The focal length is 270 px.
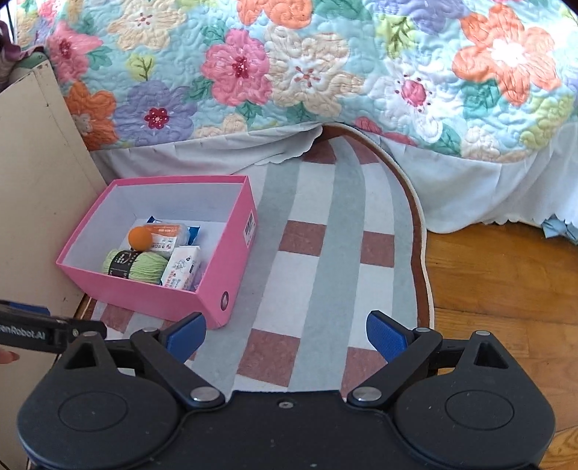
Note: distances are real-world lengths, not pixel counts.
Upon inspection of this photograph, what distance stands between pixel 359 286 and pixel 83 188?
0.51 m

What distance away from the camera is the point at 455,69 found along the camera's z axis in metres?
0.27

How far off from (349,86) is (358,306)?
1.030 ft

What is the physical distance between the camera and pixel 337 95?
36.3 cm

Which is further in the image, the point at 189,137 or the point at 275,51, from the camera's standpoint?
the point at 189,137

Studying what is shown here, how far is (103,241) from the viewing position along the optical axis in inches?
17.01

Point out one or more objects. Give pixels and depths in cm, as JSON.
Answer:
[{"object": "floral quilt", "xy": [324, 71], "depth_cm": 33.9}, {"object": "wooden floor", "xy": [508, 284], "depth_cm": 36.8}]

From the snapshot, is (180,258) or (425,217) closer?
(180,258)

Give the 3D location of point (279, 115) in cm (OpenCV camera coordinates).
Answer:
(-1.7, -21.5, 46.2)

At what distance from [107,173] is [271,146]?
36.4 centimetres

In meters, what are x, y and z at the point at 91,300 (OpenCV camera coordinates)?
(-0.365, 0.115, 0.398)

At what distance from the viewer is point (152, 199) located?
472 millimetres

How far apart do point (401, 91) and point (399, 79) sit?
1.9 centimetres

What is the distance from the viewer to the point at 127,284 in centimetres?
29.8

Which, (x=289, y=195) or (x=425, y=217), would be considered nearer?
(x=425, y=217)

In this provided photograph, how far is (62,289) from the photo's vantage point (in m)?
0.35

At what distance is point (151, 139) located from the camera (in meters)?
0.47

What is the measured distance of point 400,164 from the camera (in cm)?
41.0
